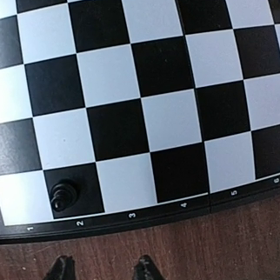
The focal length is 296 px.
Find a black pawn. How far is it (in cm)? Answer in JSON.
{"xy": [64, 195], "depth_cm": 16.2}
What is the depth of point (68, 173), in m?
0.168
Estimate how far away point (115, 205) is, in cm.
16.7
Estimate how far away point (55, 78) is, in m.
0.167
